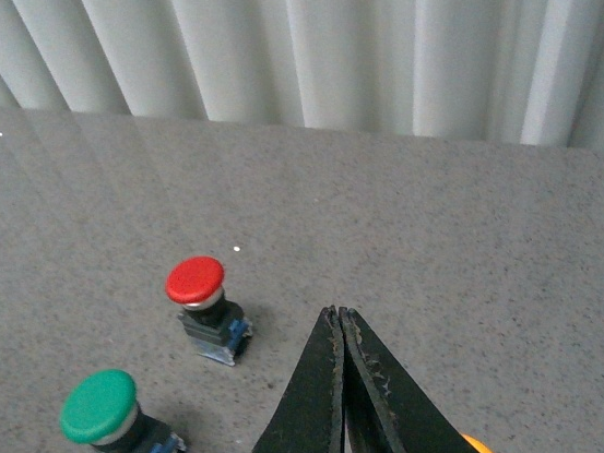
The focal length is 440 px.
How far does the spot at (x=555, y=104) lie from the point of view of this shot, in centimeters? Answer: The camera is 43.2 cm from the spot at (x=555, y=104).
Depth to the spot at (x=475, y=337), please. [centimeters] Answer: Roughly 29.5 cm from the viewpoint.
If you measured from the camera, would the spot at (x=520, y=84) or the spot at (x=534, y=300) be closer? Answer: Pretty sure it's the spot at (x=534, y=300).
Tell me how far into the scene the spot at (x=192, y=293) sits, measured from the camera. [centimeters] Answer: About 25.9 cm.
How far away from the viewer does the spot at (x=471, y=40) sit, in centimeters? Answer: Its depth is about 43.8 cm.
